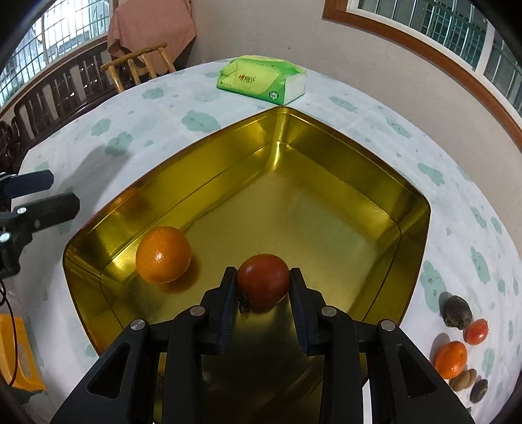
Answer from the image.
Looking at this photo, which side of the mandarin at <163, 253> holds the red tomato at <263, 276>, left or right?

right

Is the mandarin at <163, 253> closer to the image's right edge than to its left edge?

no

